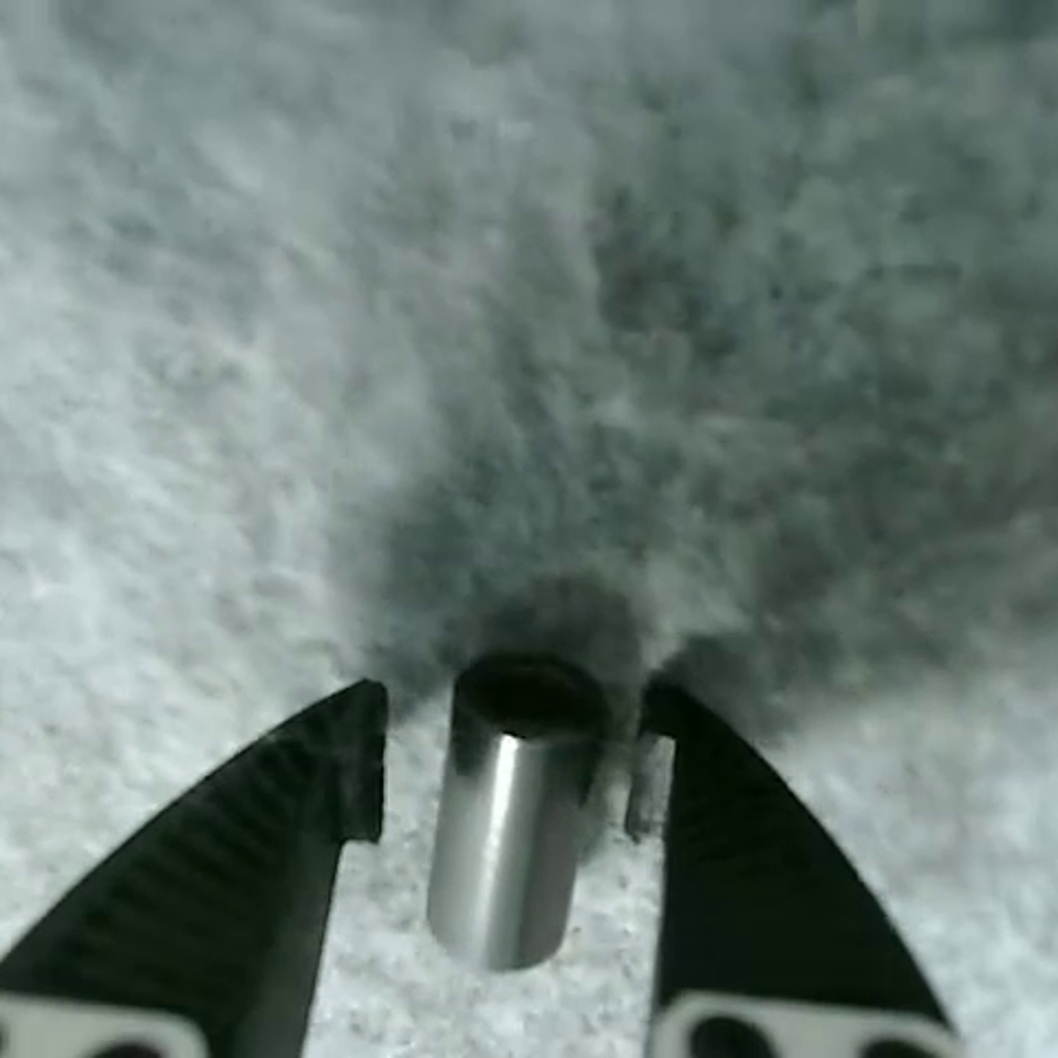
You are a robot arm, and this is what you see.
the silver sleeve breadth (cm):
1.7
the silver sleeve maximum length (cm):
3.7
